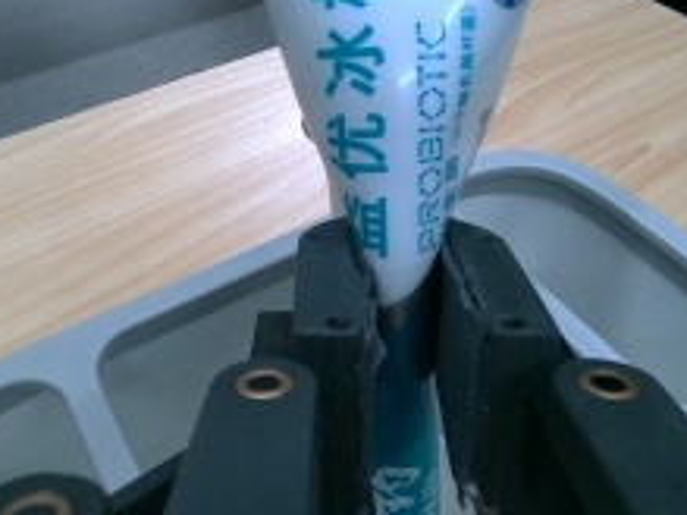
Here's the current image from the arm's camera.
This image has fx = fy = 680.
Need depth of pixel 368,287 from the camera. The distance between the lens and pixel 368,287 is 91 mm.
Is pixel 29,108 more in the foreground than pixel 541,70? No
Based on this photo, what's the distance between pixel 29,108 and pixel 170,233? In the real scene, pixel 29,108 and pixel 170,233 are separated by 1235 mm, point to point.
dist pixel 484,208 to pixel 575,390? In the real scene, pixel 484,208 and pixel 575,390 are separated by 94 mm, point to point.
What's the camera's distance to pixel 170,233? Pixel 170,233 appears at a camera distance of 291 mm.
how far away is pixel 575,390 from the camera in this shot Pixel 575,390 has a depth from the camera of 71 mm.
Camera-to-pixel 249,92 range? Pixel 249,92 sits 363 mm from the camera.
